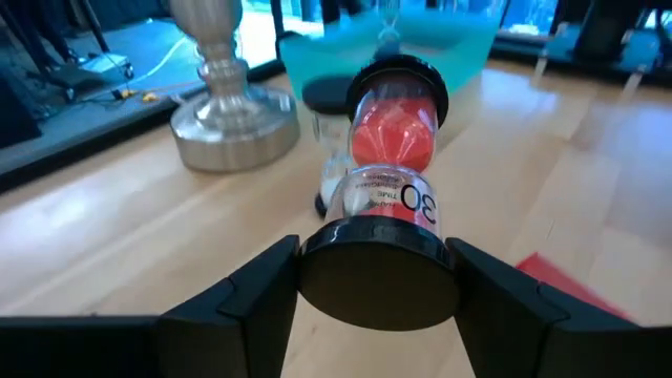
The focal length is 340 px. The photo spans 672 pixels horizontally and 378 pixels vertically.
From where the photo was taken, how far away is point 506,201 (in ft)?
0.898

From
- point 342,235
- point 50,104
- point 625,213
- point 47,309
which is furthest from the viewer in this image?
point 50,104

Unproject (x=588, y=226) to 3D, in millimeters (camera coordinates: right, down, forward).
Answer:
(184, 25, 248)

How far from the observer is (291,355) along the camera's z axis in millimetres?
184

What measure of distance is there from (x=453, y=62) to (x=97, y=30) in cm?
373.7

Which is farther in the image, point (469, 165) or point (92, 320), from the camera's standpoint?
point (469, 165)

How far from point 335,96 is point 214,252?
5.50 inches

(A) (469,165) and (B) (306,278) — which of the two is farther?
(A) (469,165)

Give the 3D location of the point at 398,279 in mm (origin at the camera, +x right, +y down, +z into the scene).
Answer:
(15, 22, 85)

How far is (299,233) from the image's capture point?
10.07 inches

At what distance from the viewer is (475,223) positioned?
0.255 meters

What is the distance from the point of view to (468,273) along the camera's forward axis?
0.086m

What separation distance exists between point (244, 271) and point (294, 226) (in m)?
0.184

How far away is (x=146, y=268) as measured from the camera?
236mm

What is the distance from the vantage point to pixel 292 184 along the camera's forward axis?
303 mm

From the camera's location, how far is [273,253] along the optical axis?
91 millimetres

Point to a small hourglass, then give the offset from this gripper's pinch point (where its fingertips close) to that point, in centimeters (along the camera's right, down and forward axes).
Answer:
[392, 137], offset (1.0, -4.0, 1.6)

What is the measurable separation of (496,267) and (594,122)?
38.2 cm
